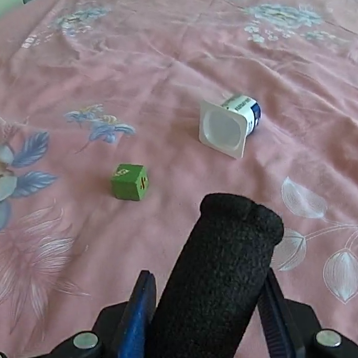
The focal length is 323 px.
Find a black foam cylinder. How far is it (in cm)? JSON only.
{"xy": [209, 315], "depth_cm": 9.3}
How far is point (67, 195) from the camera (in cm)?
35.8
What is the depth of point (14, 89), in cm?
53.9
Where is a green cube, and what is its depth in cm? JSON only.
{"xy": [129, 182], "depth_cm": 33.7}
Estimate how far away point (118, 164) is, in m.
0.386
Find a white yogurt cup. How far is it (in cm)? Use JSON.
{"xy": [230, 121], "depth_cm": 36.2}
